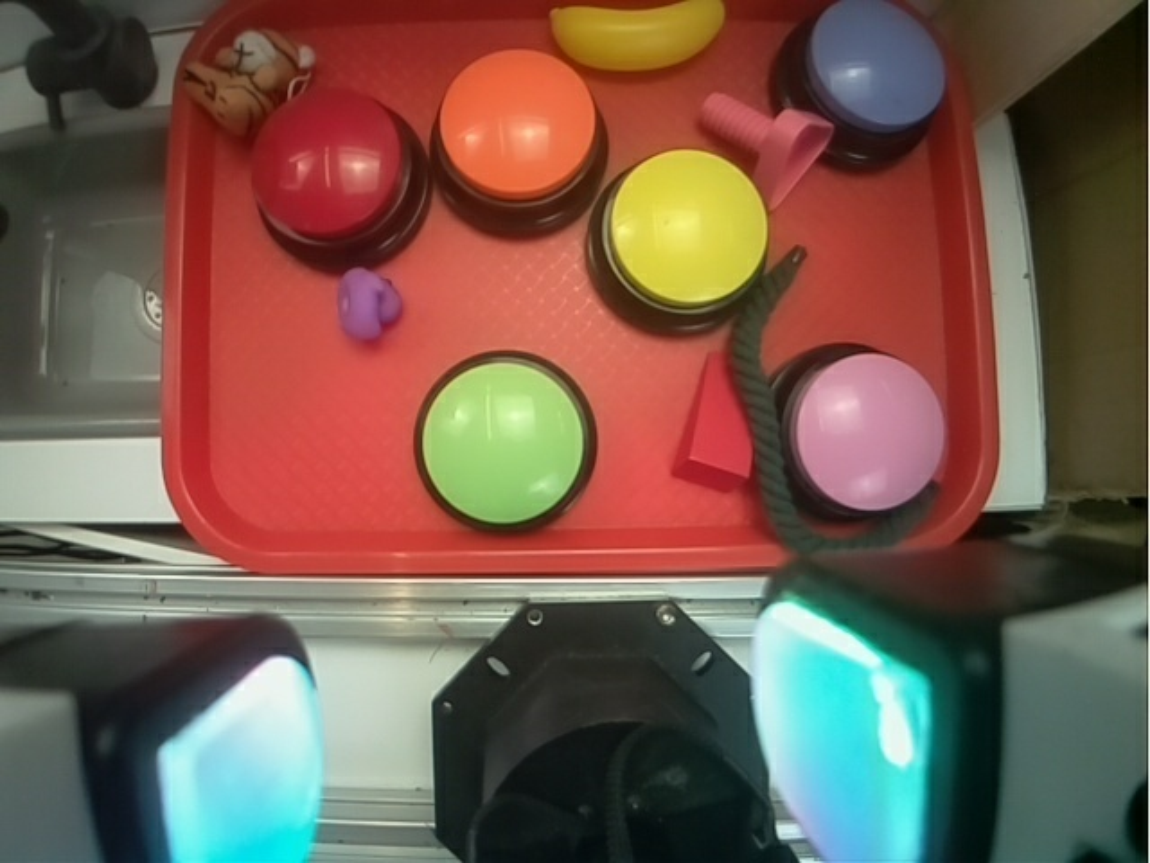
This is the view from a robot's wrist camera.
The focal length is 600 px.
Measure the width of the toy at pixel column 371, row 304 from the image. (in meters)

0.029 meters

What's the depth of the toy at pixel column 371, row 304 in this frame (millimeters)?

265 millimeters

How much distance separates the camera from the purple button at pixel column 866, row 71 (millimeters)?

273 millimeters

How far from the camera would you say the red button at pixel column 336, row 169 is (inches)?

10.0 inches

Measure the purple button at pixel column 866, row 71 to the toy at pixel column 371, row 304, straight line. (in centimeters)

26.5 centimeters

